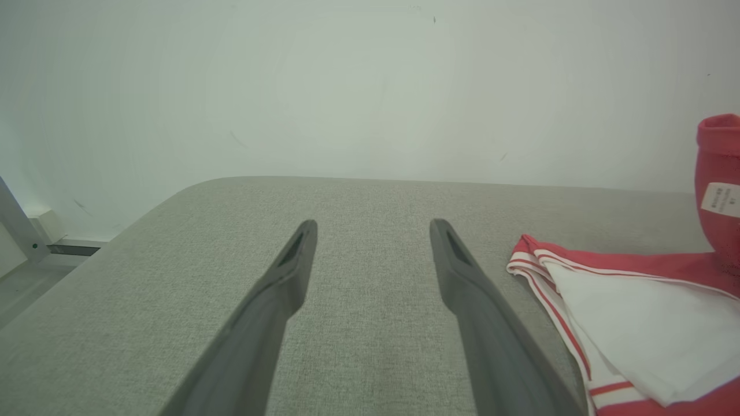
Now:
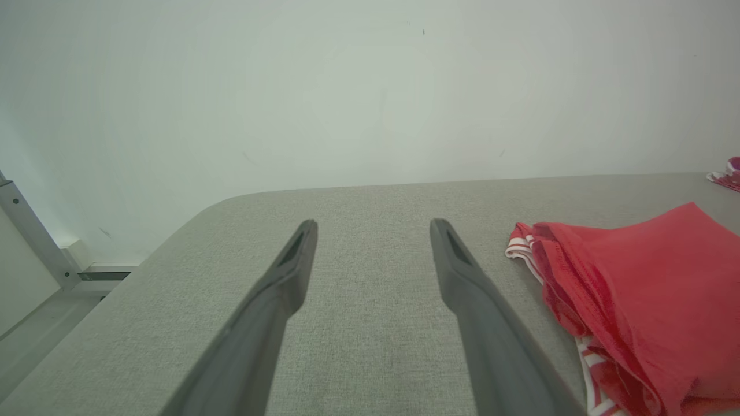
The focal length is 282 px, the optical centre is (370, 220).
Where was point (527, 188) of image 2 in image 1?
[530, 196]
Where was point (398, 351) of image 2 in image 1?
[381, 375]
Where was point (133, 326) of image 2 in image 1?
[82, 319]
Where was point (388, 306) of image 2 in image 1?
[373, 320]
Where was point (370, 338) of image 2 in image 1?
[350, 358]
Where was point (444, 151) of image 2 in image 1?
[445, 149]
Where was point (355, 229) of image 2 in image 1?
[344, 226]
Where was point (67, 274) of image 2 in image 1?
[35, 245]
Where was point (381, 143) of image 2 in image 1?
[379, 134]
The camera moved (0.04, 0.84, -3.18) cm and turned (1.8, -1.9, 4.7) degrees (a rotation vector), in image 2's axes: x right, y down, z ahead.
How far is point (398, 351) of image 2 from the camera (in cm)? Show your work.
In image 1: (381, 375)
Lens distortion: small
Corrected for the turn = (381, 375) rotated by (-1.8, 1.9, -4.7) degrees = (404, 385)
Shift in y = 385 − 351 = 34 px
Pixels from centre = 385 − 220 = 165 px
Depth = (focal length × move down − pixels from centre × move ahead) ÷ shift = (282 × 0.84 − 165 × (-3.18)) ÷ 34 = (236.88 − (-524.7)) ÷ 34 = 761.58 ÷ 34 = 22.4 cm
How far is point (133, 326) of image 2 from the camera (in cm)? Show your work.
In image 1: (82, 319)
Lens distortion: too large to triangulate
Depth ≈ 26.0 cm
